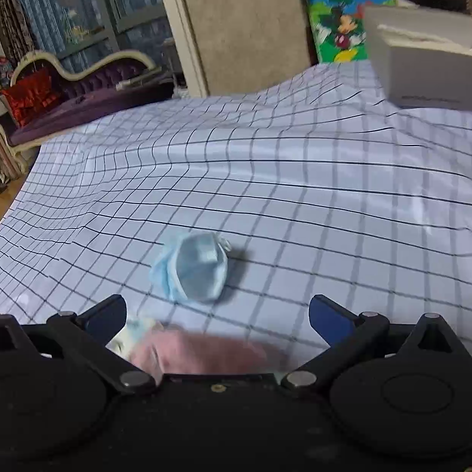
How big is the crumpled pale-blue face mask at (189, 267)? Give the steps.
Real span ≈ 6.7 cm
Opposite edges: (185, 303), (193, 232)
Span in the image = √((193 - 185)² + (303 - 232)²) = 71 px
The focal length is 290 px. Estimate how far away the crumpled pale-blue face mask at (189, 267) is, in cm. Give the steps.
Distance from the camera = focal length × real span / span in the image = 290 × 6.7 / 71 = 27.4 cm
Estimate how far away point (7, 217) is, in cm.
64.9
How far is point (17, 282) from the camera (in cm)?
40.4
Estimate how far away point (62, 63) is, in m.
1.869
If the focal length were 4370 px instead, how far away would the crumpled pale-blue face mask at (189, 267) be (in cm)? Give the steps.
Distance from the camera = focal length × real span / span in the image = 4370 × 6.7 / 71 = 412.4 cm
